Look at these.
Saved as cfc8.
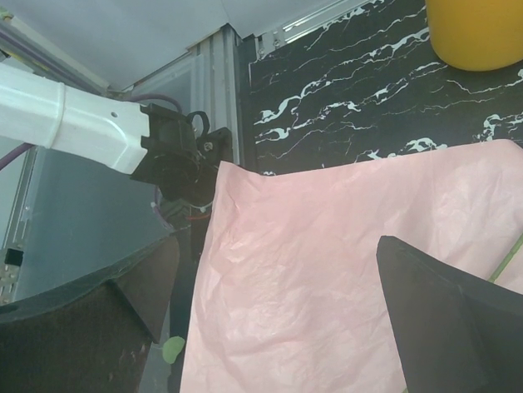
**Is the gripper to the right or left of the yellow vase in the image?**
left

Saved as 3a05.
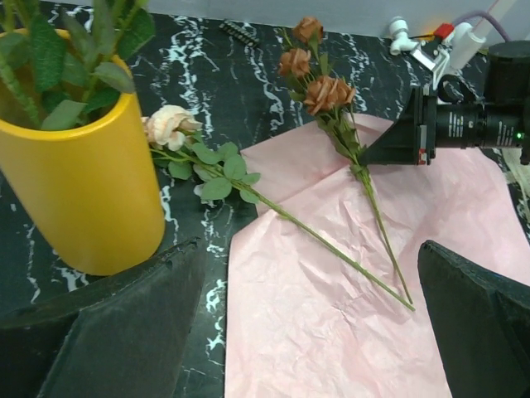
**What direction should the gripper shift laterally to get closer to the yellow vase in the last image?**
left

